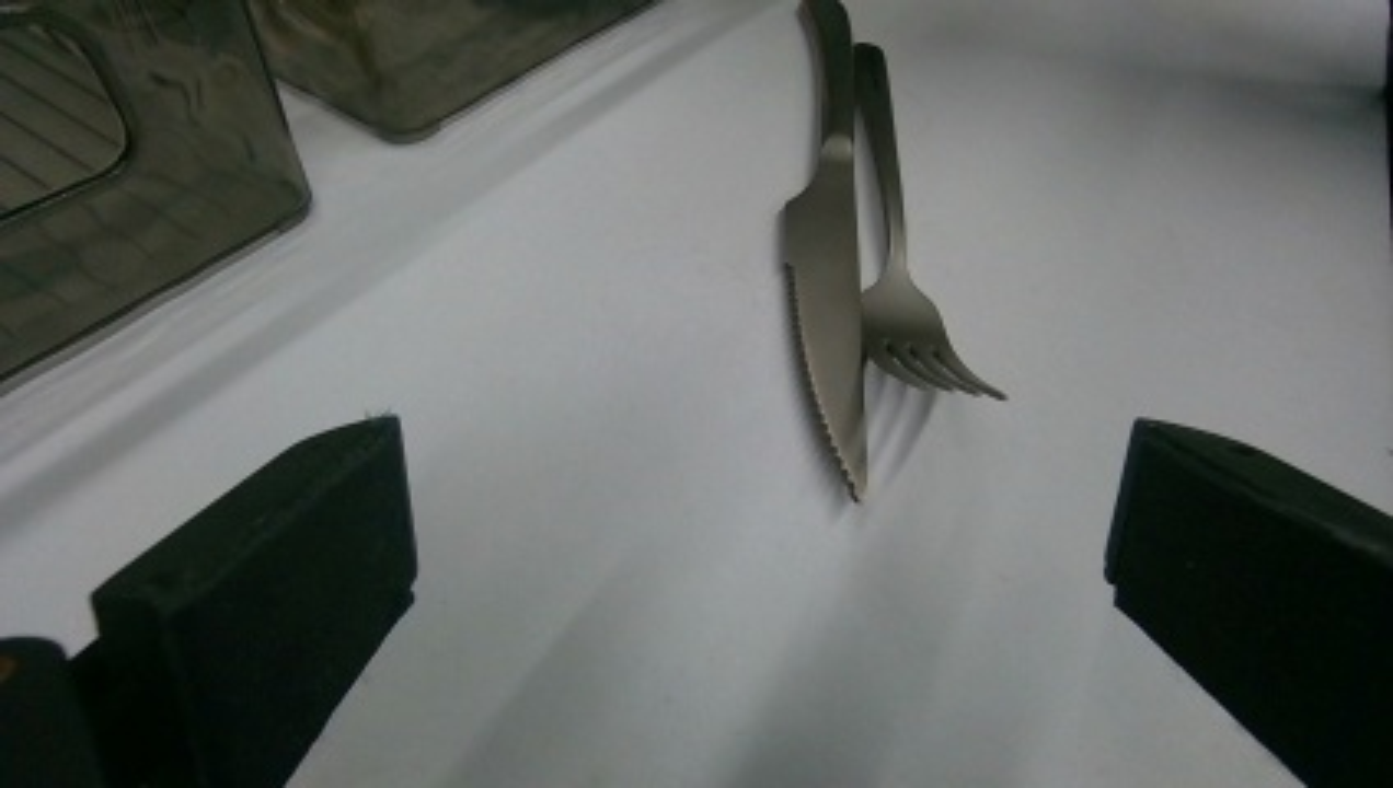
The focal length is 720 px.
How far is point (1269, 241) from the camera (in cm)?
23.0
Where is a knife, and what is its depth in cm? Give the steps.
Pixel: (819, 211)
Edges: (787, 251), (856, 248)
Apparent size = √((856 − 787)² + (251 − 248)²) = 69 px
Actual size ≈ 2.0 cm
Distance from the camera = focal length × actual size / apparent size = 720 × 2.0 / 69 = 20.9 cm
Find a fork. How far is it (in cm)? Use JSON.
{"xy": [901, 320], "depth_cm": 18.4}
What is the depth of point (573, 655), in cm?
12.9
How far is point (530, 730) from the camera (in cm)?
12.1
